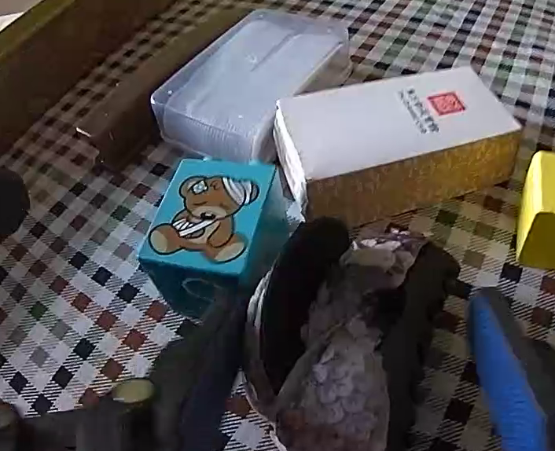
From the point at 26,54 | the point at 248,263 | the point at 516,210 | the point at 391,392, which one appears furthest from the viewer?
the point at 26,54

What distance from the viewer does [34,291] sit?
0.161 meters

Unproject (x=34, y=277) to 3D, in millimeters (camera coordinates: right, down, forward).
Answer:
(-92, 21, 165)

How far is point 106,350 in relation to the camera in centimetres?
14.4

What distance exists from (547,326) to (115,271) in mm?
141

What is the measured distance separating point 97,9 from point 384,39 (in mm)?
156

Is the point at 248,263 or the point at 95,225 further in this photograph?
the point at 95,225

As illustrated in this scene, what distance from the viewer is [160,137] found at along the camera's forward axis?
201mm

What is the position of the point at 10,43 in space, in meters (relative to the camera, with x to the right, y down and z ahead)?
(-0.131, -0.081, 0.194)

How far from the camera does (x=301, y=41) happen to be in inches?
7.70

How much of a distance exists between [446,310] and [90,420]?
0.103 meters

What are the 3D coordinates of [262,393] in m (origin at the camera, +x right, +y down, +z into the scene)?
(-0.004, 0.037, 0.102)

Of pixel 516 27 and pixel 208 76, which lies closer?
pixel 208 76

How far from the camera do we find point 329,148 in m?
0.147

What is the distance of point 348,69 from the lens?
199 mm

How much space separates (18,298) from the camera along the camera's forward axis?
0.161 m

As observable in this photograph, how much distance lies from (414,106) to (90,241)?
12.6 cm

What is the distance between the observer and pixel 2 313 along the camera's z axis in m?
0.157

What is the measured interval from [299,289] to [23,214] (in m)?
0.068

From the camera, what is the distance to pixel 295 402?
0.098 meters

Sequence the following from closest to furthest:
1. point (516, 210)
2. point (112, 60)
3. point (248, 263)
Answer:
1. point (248, 263)
2. point (516, 210)
3. point (112, 60)

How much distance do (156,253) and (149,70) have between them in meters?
0.100

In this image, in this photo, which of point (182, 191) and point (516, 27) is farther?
point (516, 27)
